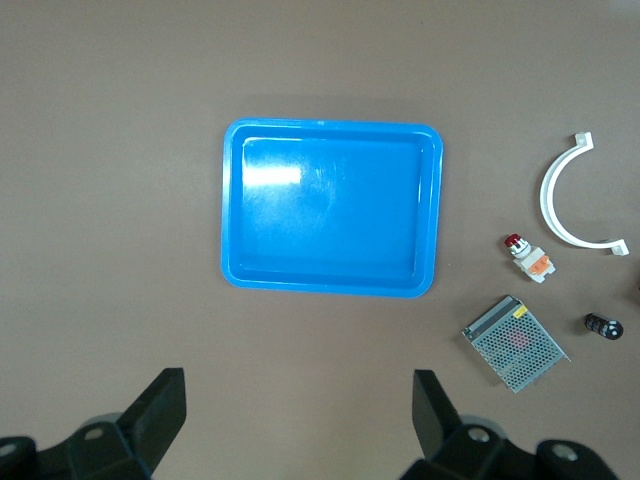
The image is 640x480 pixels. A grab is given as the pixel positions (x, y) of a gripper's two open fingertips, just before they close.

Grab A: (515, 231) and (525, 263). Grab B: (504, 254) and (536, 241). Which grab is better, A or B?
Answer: B

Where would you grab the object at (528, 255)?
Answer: [[510, 269], [539, 243]]

